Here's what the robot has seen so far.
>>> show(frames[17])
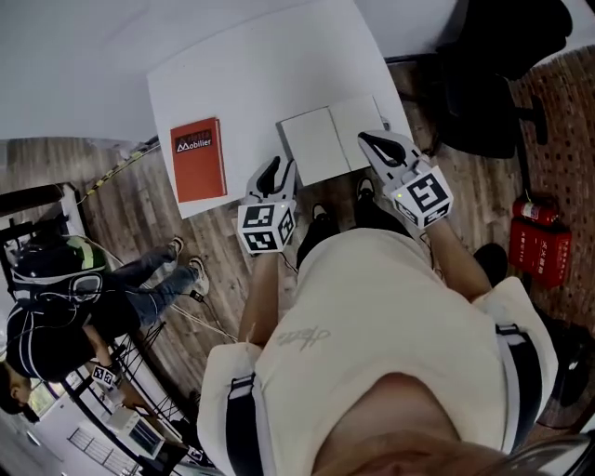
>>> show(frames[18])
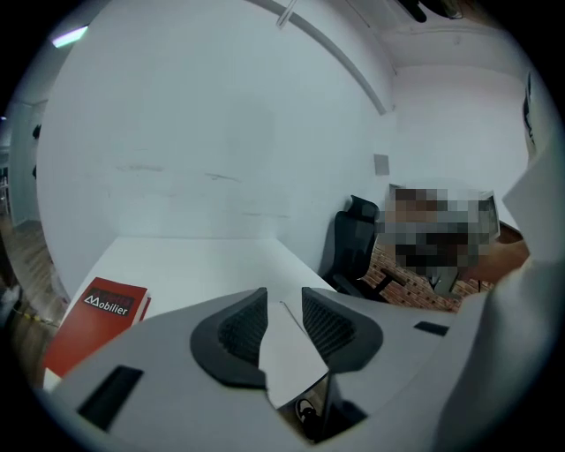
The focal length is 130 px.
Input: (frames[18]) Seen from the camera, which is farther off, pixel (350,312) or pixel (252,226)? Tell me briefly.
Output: Pixel (252,226) is further away.
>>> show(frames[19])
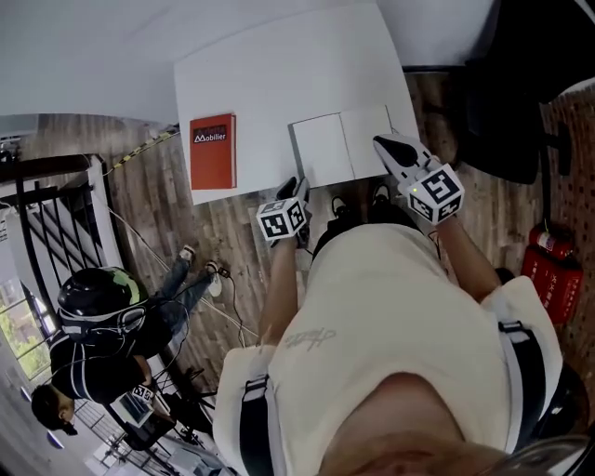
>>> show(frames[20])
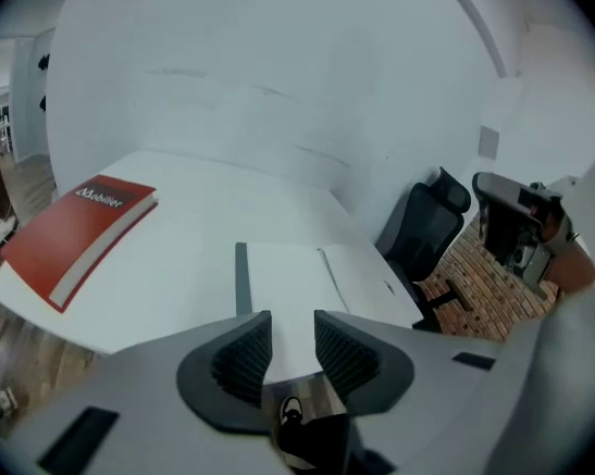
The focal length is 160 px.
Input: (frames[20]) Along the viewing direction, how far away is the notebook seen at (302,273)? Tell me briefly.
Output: It's about 10.4 in away.
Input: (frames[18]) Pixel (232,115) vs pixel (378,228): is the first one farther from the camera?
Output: nope
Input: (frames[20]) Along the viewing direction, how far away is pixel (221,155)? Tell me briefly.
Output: The depth is 20.2 in.
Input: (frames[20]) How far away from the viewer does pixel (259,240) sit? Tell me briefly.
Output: 11.7 in.
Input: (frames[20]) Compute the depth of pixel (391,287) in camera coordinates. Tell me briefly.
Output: 13.2 in.
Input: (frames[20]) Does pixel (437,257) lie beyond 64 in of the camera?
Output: nope
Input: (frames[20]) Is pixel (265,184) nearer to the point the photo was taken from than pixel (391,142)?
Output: yep
